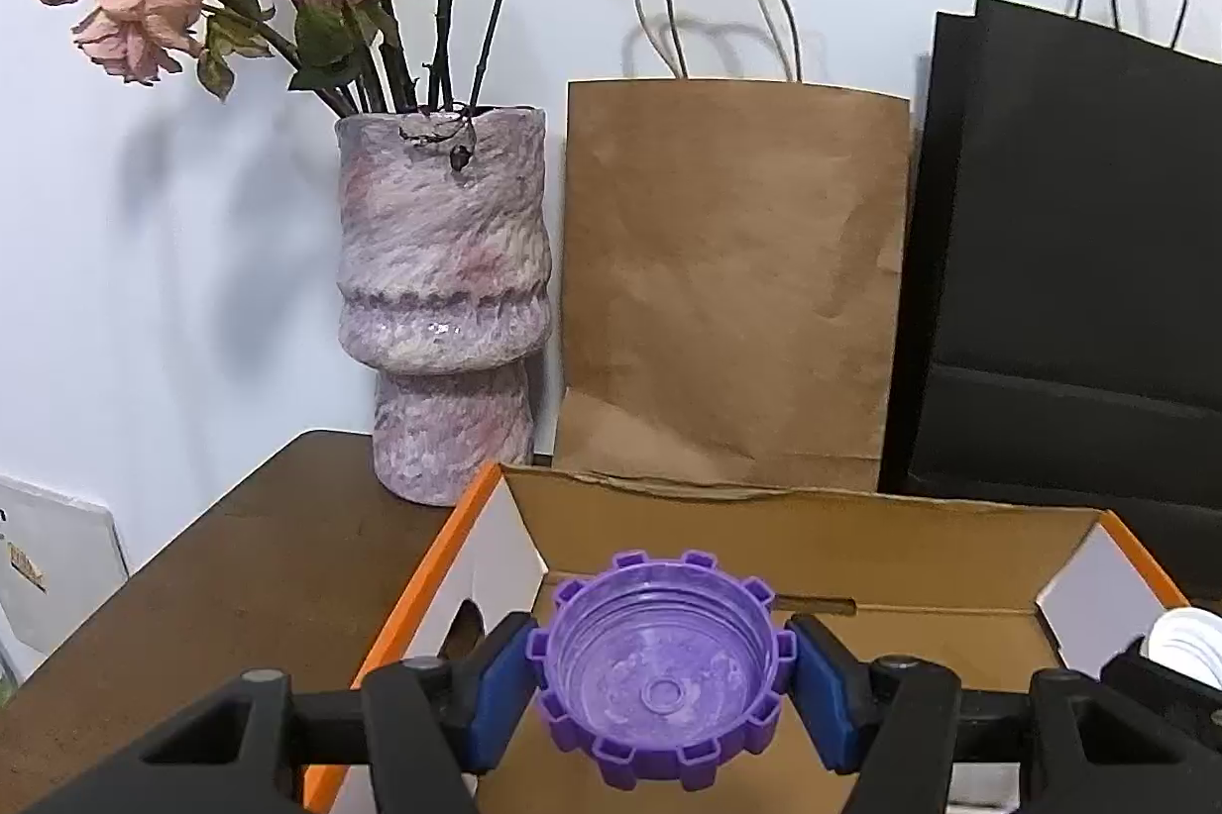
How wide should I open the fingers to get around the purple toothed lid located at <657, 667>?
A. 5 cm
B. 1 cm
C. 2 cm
A

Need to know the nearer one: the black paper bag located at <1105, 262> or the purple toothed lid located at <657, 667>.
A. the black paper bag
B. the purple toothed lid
B

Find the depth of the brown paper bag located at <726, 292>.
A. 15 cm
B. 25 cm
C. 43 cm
C

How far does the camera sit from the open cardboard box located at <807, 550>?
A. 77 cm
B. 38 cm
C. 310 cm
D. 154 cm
B

